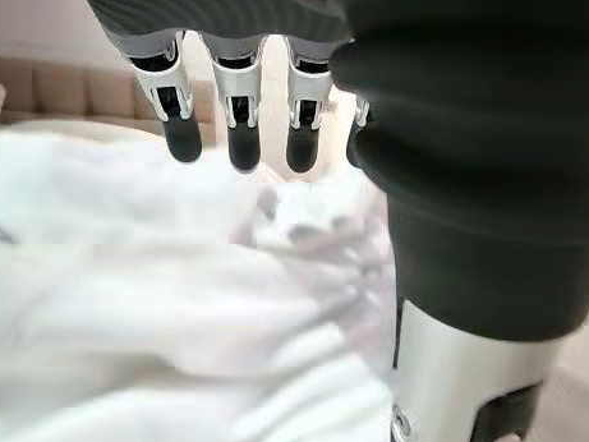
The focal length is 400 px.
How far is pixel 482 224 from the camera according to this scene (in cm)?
5.0

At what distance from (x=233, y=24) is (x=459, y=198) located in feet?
0.20

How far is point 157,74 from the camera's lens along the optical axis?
14.3cm

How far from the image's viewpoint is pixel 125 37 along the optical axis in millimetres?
104

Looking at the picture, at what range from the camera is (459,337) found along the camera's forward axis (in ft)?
0.20

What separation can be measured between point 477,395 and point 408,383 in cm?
1.1

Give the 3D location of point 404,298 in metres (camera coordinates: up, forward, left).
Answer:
(-0.013, 0.067, -0.018)

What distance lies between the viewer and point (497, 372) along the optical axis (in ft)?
0.20

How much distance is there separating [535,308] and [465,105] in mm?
28

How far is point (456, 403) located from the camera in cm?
6.4

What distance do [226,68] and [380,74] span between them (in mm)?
112

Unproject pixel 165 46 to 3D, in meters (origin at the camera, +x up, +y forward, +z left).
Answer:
(0.052, 0.120, 0.039)

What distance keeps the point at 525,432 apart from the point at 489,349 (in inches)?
0.87

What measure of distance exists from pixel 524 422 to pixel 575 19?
58 mm

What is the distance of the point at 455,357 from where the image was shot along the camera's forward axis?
6.1cm

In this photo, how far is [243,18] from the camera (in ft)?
0.27

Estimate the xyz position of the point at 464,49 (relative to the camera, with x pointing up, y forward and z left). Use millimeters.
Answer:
(19, 48, -19)

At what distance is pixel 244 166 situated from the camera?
0.599 feet
